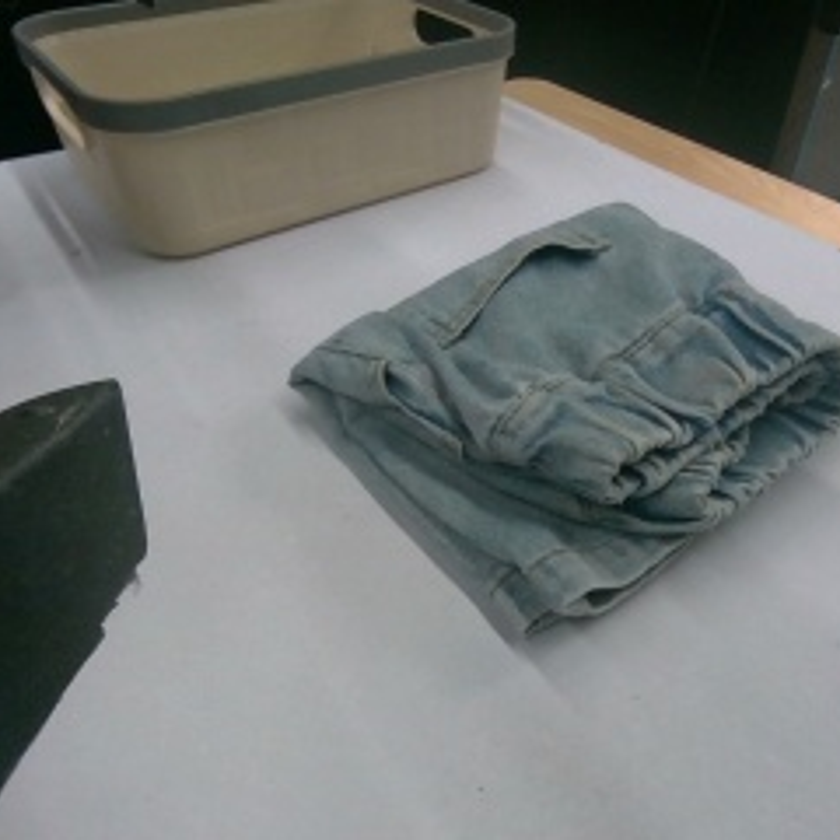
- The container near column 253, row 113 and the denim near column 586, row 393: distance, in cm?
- 24.5 cm
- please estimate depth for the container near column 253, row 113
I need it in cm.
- 39.1 cm
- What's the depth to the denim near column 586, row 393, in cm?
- 26.6 cm
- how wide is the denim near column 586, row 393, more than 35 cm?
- No
